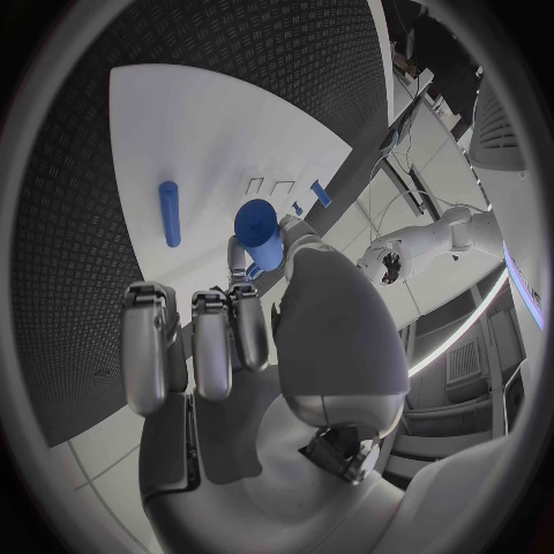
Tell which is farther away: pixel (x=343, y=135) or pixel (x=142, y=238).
pixel (x=343, y=135)
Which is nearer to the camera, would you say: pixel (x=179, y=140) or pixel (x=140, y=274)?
pixel (x=179, y=140)
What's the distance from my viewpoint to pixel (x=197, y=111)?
71 millimetres
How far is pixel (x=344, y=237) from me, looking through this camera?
1374 millimetres
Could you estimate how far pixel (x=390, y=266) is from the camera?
321 millimetres
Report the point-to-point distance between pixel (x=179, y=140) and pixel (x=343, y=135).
266 millimetres
